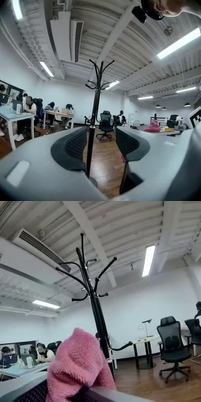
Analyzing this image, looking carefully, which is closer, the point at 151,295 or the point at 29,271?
the point at 29,271

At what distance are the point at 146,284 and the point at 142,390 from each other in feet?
10.36

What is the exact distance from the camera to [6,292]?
218.4cm

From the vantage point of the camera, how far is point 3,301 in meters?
2.18

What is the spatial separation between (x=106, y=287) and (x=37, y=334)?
351.0cm

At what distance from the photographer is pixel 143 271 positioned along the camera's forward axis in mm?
2690

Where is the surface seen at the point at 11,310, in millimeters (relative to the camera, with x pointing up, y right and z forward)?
(-155, -2631, 2198)

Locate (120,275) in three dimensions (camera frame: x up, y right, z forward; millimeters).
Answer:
(929, 753, 3901)

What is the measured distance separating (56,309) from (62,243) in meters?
3.17

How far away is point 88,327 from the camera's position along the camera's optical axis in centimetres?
378.7

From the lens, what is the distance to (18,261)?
1338 mm

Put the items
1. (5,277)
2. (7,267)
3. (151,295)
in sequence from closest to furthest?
(7,267) → (5,277) → (151,295)

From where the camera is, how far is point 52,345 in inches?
81.79

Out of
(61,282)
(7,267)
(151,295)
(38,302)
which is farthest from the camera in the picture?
(151,295)

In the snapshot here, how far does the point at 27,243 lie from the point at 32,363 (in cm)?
192.8

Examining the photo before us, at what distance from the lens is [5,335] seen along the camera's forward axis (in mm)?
2155

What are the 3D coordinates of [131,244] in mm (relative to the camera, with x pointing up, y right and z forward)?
(1390, 814, 2493)

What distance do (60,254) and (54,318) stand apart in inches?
123.40

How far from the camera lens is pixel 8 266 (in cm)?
126.9

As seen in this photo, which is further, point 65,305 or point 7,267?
point 65,305

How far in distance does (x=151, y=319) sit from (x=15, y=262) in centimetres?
344.4

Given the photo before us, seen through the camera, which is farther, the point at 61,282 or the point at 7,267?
the point at 61,282

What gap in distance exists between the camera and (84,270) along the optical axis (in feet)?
2.03
